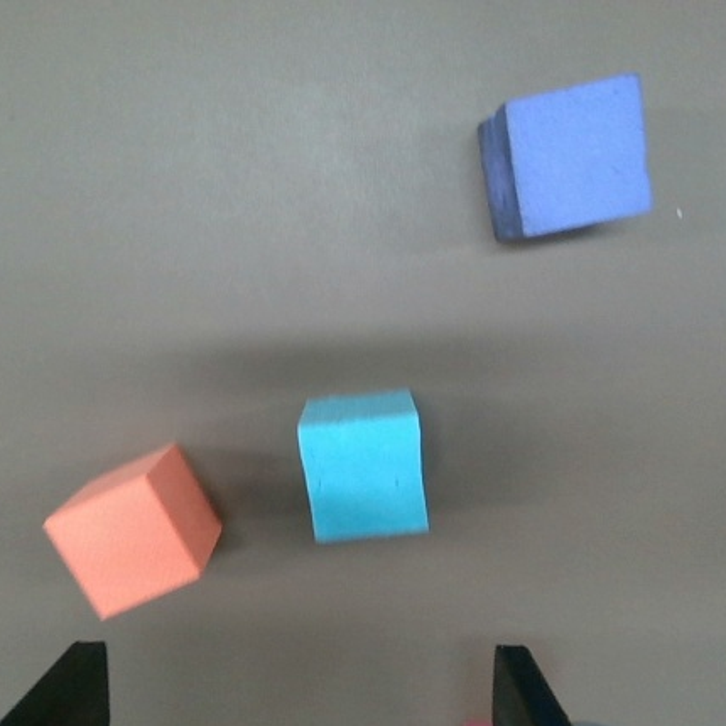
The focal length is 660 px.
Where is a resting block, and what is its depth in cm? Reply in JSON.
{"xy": [563, 151], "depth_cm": 28.8}
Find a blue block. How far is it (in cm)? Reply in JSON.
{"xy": [360, 443], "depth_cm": 31.9}
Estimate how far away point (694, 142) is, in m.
0.341
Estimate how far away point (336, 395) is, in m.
0.375
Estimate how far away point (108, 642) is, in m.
0.415
